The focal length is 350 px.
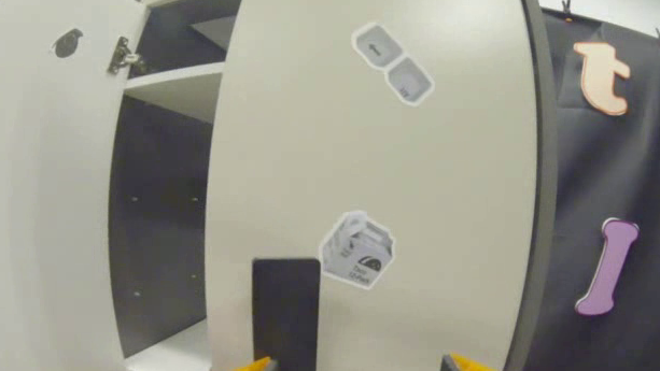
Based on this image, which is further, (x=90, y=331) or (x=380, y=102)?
(x=90, y=331)

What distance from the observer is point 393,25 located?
0.249 metres

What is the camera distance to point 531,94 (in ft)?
0.834

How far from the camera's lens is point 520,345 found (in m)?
0.241

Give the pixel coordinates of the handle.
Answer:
(286, 350)

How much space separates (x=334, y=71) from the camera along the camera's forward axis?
243 millimetres

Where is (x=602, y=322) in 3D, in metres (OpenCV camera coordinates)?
(0.746, 0.396, 0.648)

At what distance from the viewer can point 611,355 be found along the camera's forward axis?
61.7 centimetres

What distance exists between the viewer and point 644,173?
651 mm

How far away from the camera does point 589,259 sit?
68.8cm

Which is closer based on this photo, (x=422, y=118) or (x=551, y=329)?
(x=422, y=118)

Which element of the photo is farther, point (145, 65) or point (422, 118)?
point (145, 65)

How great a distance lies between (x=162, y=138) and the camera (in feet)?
1.640

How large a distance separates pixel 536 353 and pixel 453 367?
0.867 meters

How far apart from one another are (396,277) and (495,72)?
0.209 metres

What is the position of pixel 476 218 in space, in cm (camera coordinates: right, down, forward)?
(11.2, 2.7, 24.6)

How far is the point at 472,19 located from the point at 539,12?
0.281ft

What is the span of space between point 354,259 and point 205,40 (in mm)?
528
